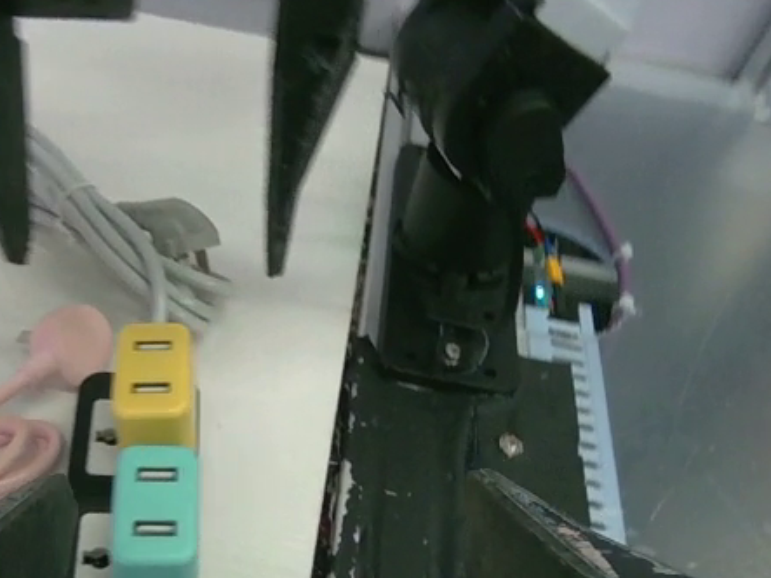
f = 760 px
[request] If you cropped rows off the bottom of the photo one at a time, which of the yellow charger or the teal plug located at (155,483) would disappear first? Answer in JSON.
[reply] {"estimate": "the teal plug"}
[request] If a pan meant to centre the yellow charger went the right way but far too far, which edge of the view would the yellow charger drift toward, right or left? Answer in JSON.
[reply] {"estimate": "right"}
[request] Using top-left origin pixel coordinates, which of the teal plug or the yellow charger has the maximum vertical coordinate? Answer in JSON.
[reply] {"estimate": "the teal plug"}
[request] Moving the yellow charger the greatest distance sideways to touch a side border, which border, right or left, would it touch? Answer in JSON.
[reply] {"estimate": "right"}
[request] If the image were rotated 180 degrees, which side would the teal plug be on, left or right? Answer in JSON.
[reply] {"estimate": "right"}
